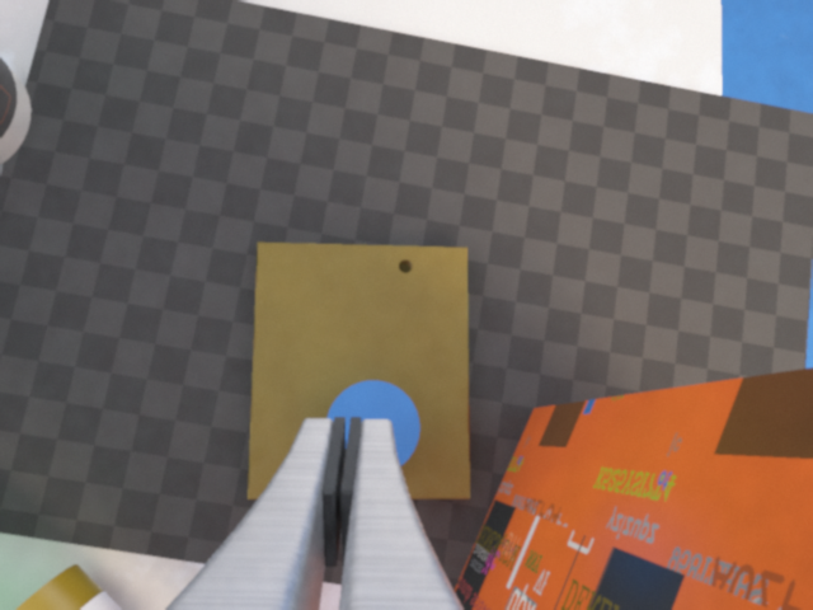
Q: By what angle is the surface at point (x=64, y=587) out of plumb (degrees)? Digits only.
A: 26
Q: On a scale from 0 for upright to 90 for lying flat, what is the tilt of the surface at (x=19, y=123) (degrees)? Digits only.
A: 0
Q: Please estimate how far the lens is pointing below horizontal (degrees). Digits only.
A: 79
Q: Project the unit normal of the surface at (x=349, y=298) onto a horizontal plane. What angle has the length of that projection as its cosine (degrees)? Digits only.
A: 90
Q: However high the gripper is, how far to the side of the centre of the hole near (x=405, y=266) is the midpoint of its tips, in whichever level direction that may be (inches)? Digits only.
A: 3
